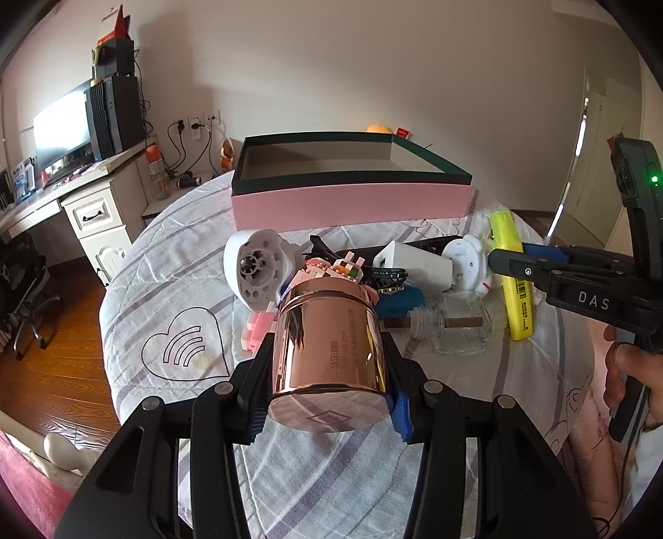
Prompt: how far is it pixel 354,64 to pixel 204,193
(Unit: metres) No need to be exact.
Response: Around 1.24 metres, point to point.

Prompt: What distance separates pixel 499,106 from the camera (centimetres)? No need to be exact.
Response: Estimated at 125 centimetres.

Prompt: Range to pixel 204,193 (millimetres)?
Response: Maybe 331 millimetres.

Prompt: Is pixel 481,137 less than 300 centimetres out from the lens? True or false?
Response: True.

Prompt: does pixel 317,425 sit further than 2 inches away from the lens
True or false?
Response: True.

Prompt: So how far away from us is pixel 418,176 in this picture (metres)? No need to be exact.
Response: 0.25 metres.

